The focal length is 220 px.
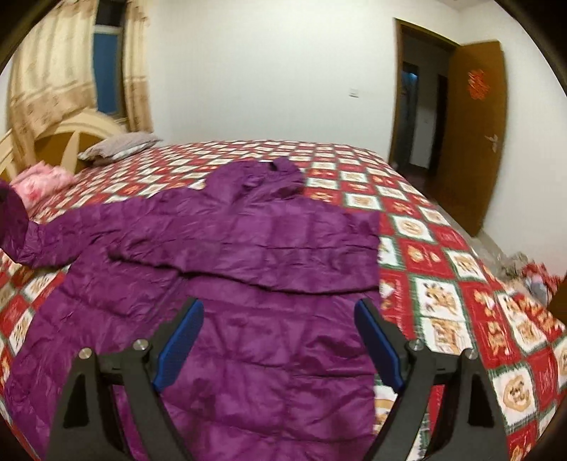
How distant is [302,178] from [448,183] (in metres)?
2.40

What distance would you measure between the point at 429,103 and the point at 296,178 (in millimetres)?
4052

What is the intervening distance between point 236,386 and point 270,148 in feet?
3.34

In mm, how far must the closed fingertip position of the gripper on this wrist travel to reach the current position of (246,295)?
92

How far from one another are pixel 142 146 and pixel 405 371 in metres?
1.74

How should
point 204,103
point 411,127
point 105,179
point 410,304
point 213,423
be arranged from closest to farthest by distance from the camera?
point 213,423
point 410,304
point 105,179
point 204,103
point 411,127

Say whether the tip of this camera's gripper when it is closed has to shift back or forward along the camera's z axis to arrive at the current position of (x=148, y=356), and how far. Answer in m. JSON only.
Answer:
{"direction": "back", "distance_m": 0.067}

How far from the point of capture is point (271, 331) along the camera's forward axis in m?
0.18

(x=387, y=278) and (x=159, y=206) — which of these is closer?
(x=387, y=278)

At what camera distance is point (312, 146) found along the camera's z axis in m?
1.06

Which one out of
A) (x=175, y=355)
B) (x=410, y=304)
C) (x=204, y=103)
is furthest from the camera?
(x=204, y=103)

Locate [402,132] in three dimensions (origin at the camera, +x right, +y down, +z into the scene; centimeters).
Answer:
(212.6, -185.7, 288.6)

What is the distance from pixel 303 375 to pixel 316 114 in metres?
2.15

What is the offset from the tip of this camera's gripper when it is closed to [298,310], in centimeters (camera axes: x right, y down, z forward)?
(1.9, 2.7, 6.6)

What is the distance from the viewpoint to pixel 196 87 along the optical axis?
5.610 feet

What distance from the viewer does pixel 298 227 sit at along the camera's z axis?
12.41 inches

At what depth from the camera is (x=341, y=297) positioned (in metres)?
0.21

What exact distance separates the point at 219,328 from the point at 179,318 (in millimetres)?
102

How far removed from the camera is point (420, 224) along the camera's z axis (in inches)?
14.80

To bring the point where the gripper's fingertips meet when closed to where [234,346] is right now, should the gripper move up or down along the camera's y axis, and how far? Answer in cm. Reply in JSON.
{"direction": "down", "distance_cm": 5.2}

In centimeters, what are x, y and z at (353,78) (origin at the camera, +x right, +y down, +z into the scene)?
(73.1, -155.3, 154.6)

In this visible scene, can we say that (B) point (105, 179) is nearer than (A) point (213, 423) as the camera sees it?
No

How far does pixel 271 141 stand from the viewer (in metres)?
1.17

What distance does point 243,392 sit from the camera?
0.13 m

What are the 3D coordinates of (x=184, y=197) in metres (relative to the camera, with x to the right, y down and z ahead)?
(-0.192, -0.092, 0.414)

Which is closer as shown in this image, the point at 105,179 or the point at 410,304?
the point at 410,304

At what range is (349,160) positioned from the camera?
30.09 inches
